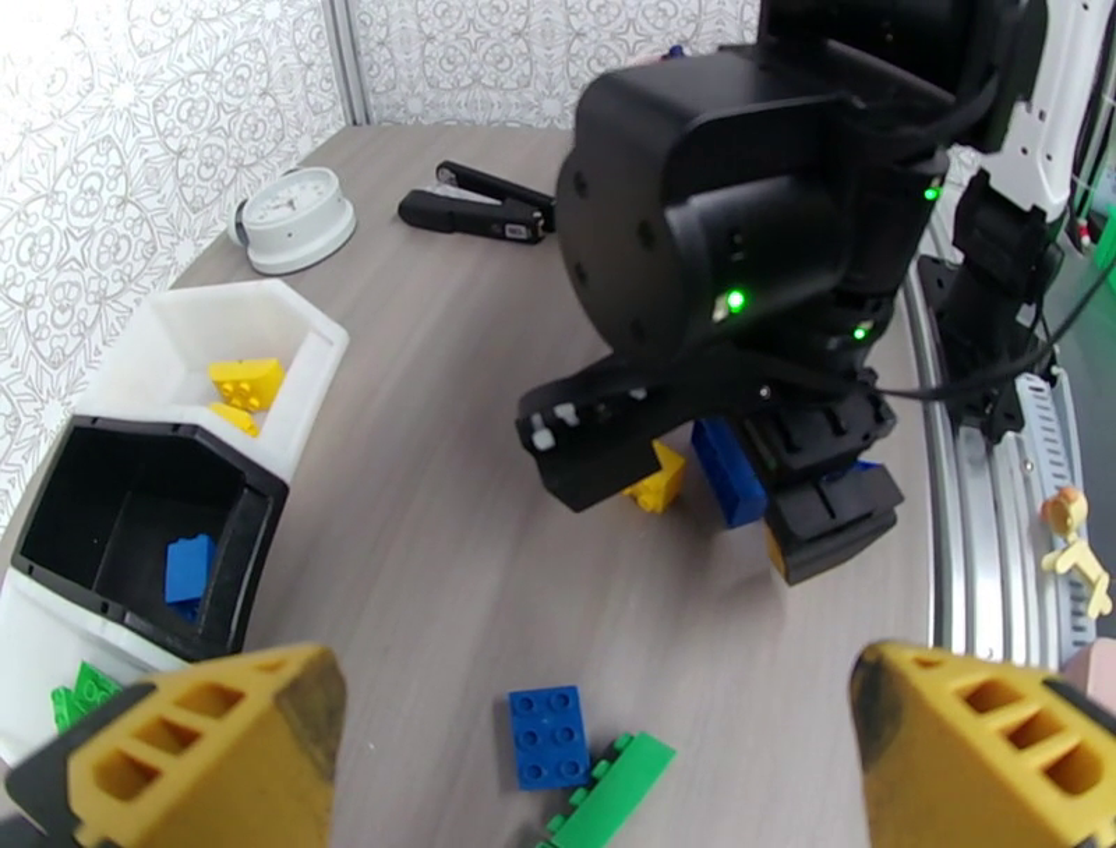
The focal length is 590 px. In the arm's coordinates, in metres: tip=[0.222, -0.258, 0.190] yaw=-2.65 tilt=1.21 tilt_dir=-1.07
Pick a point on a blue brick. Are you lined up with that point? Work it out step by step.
Blue brick: pixel (548, 728)
Where the gripper would land if it went straight down: (604, 771)
Offset right in the image ≈ -0.024 m
Offset up in the image ≈ 0.021 m
Image right, in the arm's axes = (cos(yaw), sin(yaw)) = (cos(-2.65), sin(-2.65)) = (-0.882, -0.472)
Image up, in the arm's axes = (-sin(yaw), cos(yaw)) = (0.472, -0.882)
Move = offset right · image right + offset up · image up = -0.024 · (-0.882, -0.472) + 0.021 · (0.472, -0.882) = (0.031, -0.007) m
Target = tip + move = (0.222, -0.258) + (0.031, -0.007) = (0.253, -0.265) m
Distance to move = √(0.031² + (-0.007)²) = 0.032 m
Lined up (within 0.02 m)? 0.032 ≥ 0.02, so no
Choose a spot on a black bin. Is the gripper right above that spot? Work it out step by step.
Black bin: pixel (130, 487)
Where the gripper would land if it went straight down: (604, 771)
Offset right in the image ≈ -0.338 m
Offset up in the image ≈ 0.144 m
Image right, in the arm's axes = (cos(yaw), sin(yaw)) = (cos(-2.65), sin(-2.65)) = (-0.882, -0.472)
Image up, in the arm's axes = (-sin(yaw), cos(yaw)) = (0.472, -0.882)
Move = offset right · image right + offset up · image up = -0.338 · (-0.882, -0.472) + 0.144 · (0.472, -0.882) = (0.366, 0.033) m
Target = tip + move = (0.222, -0.258) + (0.366, 0.033) = (0.588, -0.225) m
Distance to move = √(0.366² + 0.033²) = 0.367 m
Lined up (within 0.02 m)? 0.367 ≥ 0.02, so no
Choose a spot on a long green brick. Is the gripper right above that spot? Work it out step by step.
Long green brick: pixel (601, 808)
Where the gripper would land if it went straight down: (604, 771)
Offset right in the image ≈ -0.001 m
Offset up in the image ≈ -0.017 m
Image right, in the arm's axes = (cos(yaw), sin(yaw)) = (cos(-2.65), sin(-2.65)) = (-0.882, -0.472)
Image up, in the arm's axes = (-sin(yaw), cos(yaw)) = (0.472, -0.882)
Move = offset right · image right + offset up · image up = -0.001 · (-0.882, -0.472) + (-0.017) · (0.472, -0.882) = (-0.007, 0.015) m
Target = tip + move = (0.222, -0.258) + (-0.007, 0.015) = (0.215, -0.243) m
Distance to move = √((-0.007)² + 0.015²) = 0.017 m
Lined up (within 0.02 m)? 0.017 < 0.02, so yes
